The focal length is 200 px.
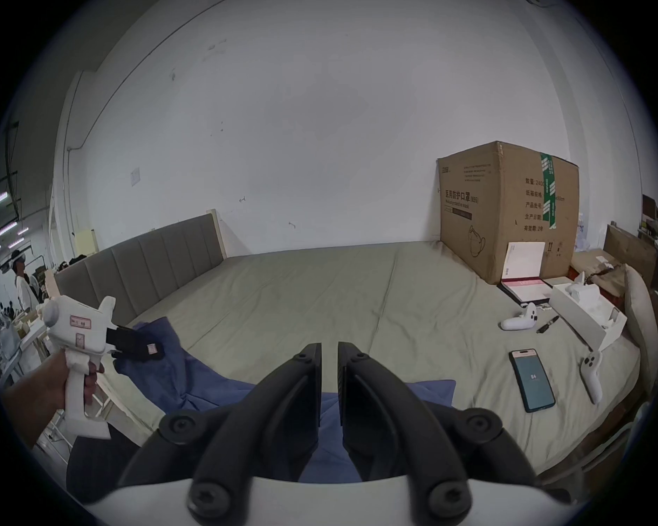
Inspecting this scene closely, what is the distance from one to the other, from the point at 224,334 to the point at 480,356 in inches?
26.12

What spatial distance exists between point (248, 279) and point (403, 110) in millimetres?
1270

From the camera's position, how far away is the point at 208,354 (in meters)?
0.430

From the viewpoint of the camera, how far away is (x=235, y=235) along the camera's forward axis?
133.9 centimetres

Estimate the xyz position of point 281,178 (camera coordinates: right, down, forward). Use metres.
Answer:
(-0.293, -0.529, 1.149)

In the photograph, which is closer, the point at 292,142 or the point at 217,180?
the point at 292,142

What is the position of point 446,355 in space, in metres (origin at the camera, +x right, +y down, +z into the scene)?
(0.250, 0.197, 0.346)

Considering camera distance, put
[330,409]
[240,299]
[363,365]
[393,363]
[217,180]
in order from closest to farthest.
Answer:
[363,365]
[330,409]
[393,363]
[240,299]
[217,180]

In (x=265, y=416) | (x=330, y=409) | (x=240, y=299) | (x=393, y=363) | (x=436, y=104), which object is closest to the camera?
(x=265, y=416)

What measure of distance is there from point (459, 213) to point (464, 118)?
0.678 meters

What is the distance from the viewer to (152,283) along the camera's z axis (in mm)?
750

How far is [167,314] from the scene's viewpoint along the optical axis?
645 mm

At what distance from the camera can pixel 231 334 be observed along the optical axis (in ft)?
1.669

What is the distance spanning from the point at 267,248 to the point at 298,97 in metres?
1.023

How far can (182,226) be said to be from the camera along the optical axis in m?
0.975

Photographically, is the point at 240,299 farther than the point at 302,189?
No

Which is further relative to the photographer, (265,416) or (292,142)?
(292,142)

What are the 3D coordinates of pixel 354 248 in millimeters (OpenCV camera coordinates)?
(146, -87, 1152)

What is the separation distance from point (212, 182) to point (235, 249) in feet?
1.745

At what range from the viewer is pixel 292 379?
0.073m

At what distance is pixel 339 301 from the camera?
0.623 meters

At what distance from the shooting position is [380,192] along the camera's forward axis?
109.6 centimetres

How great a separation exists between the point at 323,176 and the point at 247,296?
31.52 inches
